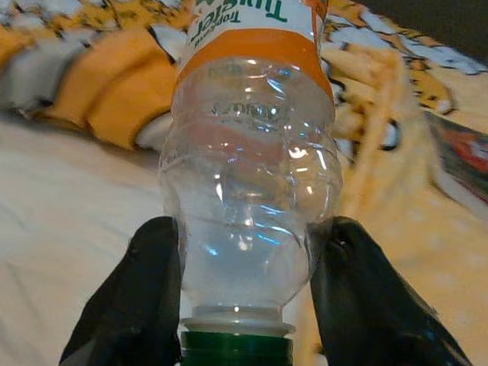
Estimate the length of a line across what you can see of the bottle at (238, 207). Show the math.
Actual size ≈ 4.8 cm
Edge pixels: (165, 207), (334, 207)
Size in the image = 334 - 165 = 169 px
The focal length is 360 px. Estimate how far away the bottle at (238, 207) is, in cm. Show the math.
Depth = focal length × actual size / size in the image = 360 × 4.8 / 169 = 10.2 cm
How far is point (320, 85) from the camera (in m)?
0.11
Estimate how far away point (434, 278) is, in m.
0.24
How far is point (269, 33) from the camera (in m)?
0.11
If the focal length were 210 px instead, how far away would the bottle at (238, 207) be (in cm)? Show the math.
Depth = focal length × actual size / size in the image = 210 × 4.8 / 169 = 6.0 cm
